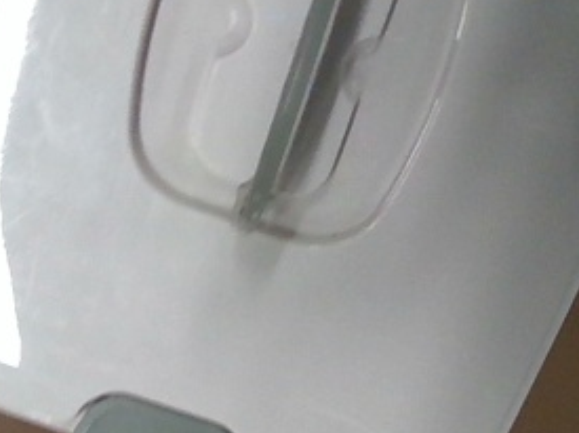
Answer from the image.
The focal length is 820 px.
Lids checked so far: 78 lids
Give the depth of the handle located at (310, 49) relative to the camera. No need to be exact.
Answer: 10 inches or so.
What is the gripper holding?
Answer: Nothing that can be seen
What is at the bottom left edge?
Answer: It is a grey-green piece with rounded corners, partly out of view.
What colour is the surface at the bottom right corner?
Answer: Brown
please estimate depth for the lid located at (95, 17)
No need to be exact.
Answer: Somewhere near 10 inches.
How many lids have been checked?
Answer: 78 lids have been checked so far.
